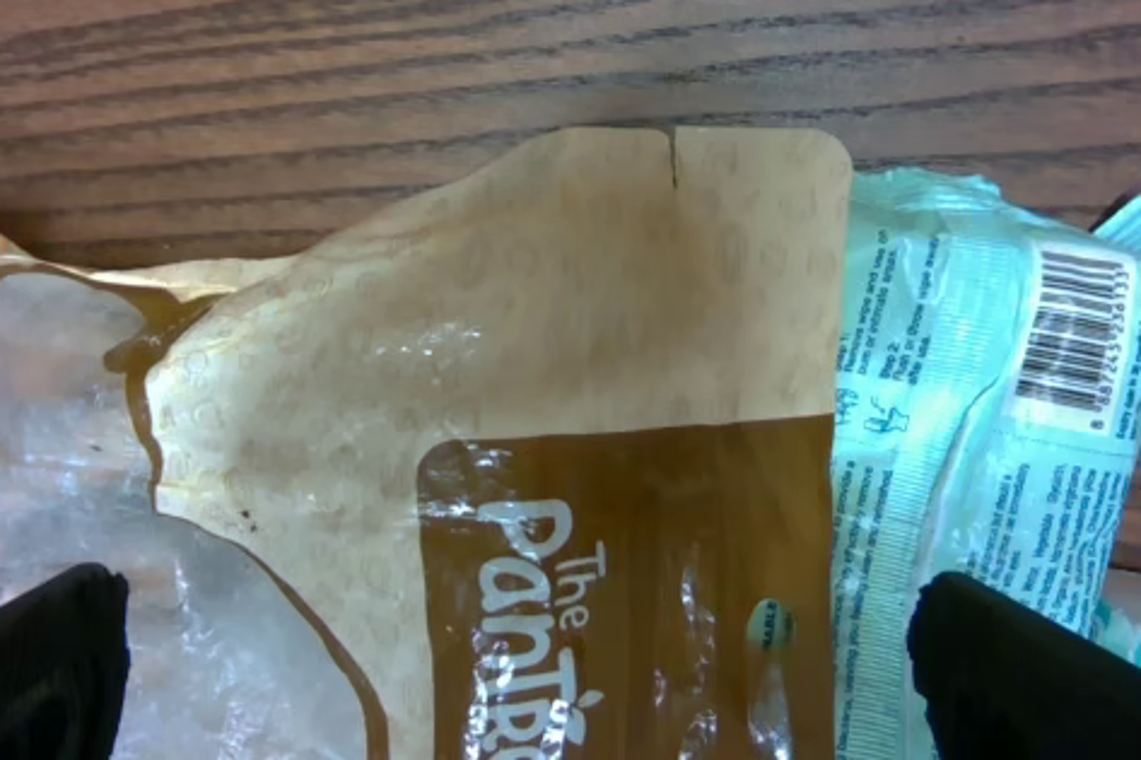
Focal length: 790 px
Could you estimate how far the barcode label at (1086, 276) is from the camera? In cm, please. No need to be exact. 12 cm or so.
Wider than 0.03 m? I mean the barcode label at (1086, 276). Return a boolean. False
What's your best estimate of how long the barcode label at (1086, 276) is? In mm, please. That's around 28 mm.
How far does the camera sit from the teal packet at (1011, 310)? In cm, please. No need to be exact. Its depth is about 12 cm.
